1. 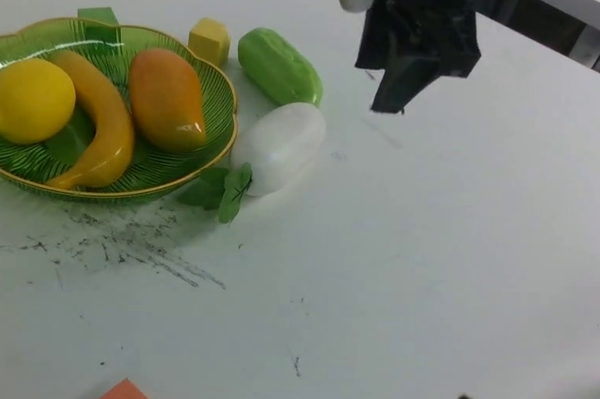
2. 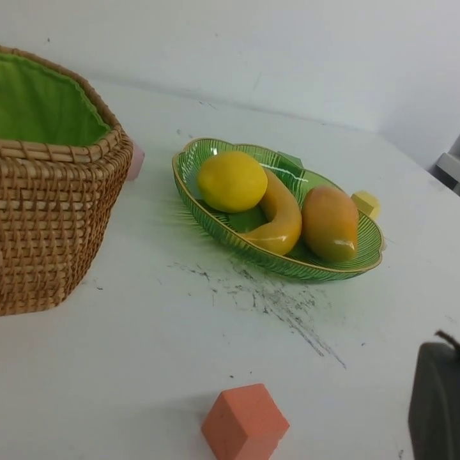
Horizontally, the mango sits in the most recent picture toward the right.
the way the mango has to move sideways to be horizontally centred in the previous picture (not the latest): right.
